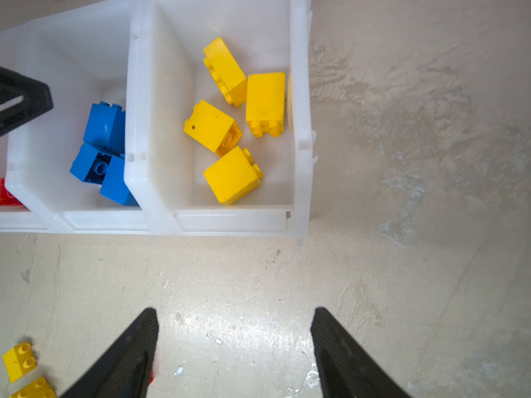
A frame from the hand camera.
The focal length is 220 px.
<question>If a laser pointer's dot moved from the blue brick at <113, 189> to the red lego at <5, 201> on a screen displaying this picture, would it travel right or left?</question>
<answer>Left</answer>
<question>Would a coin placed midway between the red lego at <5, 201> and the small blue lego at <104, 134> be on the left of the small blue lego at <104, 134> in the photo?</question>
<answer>Yes</answer>
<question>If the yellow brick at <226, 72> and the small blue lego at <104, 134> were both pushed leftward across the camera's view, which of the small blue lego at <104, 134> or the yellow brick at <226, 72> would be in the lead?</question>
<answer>The small blue lego</answer>
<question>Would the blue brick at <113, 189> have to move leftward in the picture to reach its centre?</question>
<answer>No</answer>
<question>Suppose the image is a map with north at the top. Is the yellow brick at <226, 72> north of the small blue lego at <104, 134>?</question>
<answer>Yes</answer>
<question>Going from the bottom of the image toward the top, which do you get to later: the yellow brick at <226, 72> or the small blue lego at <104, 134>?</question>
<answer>The yellow brick</answer>
